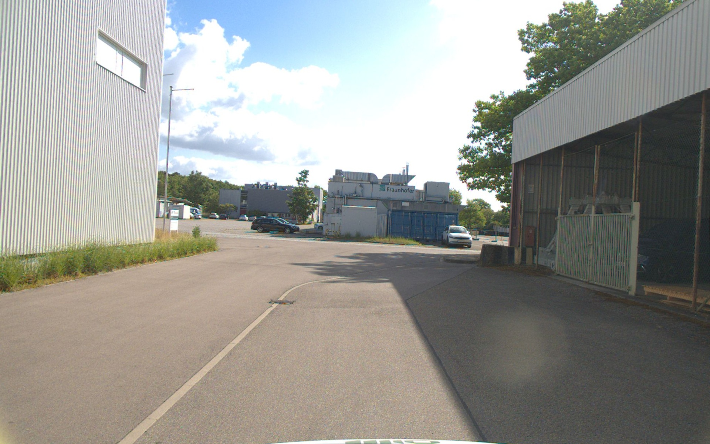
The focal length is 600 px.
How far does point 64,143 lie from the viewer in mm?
16521

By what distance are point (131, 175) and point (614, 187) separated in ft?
61.0

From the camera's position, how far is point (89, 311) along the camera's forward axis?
30.0 ft

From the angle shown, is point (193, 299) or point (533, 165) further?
point (533, 165)

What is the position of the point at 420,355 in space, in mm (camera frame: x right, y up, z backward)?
(713, -1561, -7149)

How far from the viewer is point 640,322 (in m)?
9.86

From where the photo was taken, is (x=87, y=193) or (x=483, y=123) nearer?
(x=87, y=193)

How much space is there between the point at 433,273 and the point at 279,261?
18.2 feet

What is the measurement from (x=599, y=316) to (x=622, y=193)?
15.2 m

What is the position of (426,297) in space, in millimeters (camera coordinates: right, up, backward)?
(1373, -1570, -12493)

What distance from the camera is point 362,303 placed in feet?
38.2

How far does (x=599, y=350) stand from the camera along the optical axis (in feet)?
25.1

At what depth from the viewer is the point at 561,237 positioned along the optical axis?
61.7 ft

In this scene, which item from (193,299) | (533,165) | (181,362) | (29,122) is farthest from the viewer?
(533,165)

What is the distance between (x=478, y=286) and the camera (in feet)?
49.6

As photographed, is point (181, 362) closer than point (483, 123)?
Yes

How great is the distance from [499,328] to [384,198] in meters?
49.6

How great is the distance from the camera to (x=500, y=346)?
771cm

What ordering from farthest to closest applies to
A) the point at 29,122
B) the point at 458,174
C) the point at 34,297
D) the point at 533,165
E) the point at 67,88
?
the point at 458,174, the point at 533,165, the point at 67,88, the point at 29,122, the point at 34,297

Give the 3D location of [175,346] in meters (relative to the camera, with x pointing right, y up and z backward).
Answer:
(-2.25, -1.49, -7.25)

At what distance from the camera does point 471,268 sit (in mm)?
21410

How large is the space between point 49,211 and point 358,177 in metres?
44.0

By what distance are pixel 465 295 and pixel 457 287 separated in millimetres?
1582
